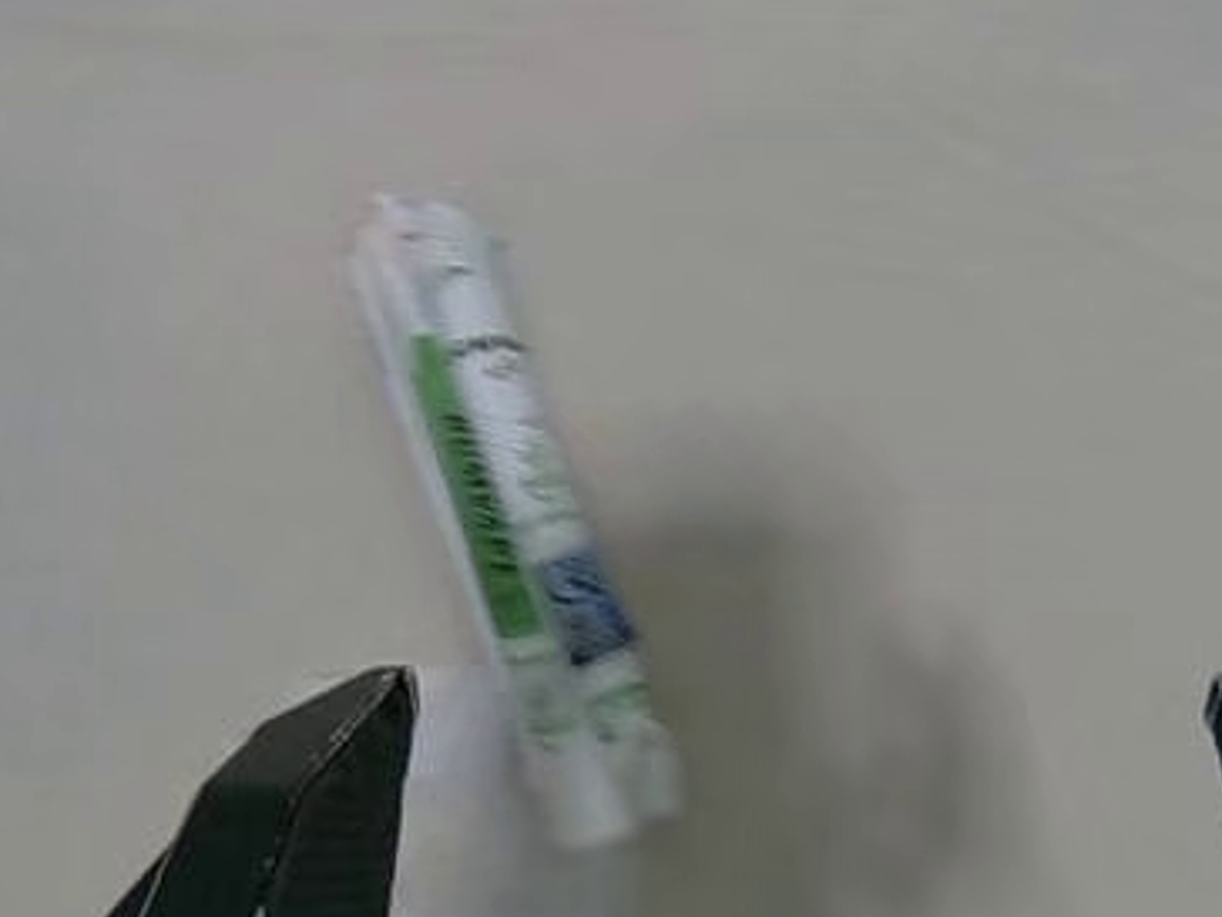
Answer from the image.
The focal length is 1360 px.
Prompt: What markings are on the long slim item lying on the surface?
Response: It has a green strip with dark lettering and a blue patch near one end.

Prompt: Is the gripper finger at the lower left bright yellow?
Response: No, the gripper finger at the lower left is dark, close to black.

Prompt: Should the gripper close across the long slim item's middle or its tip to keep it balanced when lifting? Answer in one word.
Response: Middle

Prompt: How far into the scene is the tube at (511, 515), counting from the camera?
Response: 26.9 cm

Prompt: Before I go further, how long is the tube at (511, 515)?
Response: 14.6 cm

